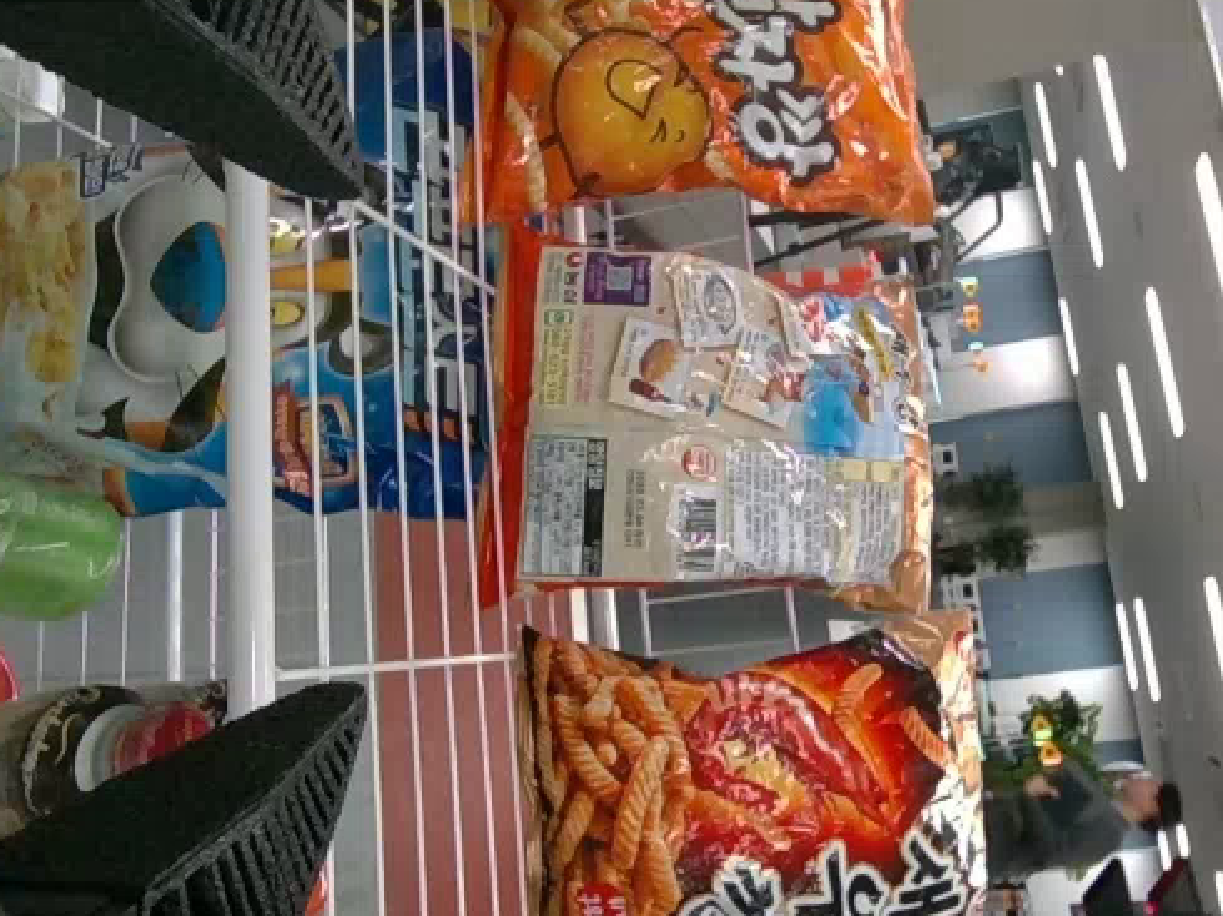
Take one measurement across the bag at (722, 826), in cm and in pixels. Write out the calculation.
Real size: about 19.9 cm
Opposite edges: (527, 836), (980, 814)
Apparent size = sqrt((980 - 527)^2 + (836 - 814)^2) = 454 px
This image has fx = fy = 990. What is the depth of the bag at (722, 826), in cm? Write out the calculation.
Distance = focal length * real size / apparent size = 990 * 19.9 / 454 = 43.4 cm
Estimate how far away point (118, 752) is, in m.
0.401
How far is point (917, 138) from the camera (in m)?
0.503
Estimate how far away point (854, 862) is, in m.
0.406
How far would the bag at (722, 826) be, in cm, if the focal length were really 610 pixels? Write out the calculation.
Distance = focal length * real size / apparent size = 610 * 19.9 / 454 = 26.7 cm
